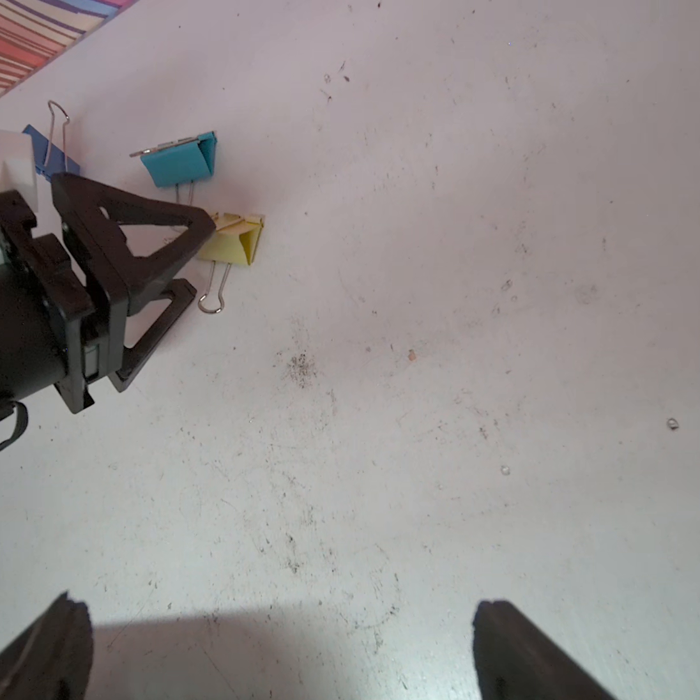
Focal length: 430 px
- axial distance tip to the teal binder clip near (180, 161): 0.292 meters
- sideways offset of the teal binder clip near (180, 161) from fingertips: 0.085 meters left
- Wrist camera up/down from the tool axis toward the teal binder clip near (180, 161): up
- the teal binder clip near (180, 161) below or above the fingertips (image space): above
